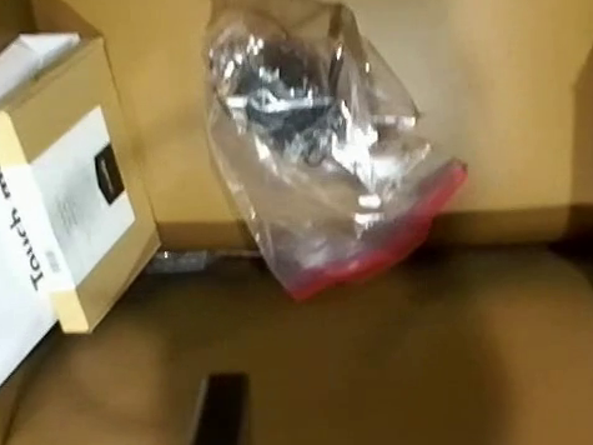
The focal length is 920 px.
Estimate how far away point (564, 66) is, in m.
0.857
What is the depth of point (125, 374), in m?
0.858
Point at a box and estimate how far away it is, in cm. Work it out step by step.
Location: (54, 126)
Edges: (39, 76), (109, 306)
Size in the image = √((109 - 39)² + (306 - 76)²) = 240 px
Physical size ≈ 22.1 cm
Distance = focal length · physical size / size in the image = 920 · 22.1 / 240 = 84.7 cm
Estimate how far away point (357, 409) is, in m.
0.798
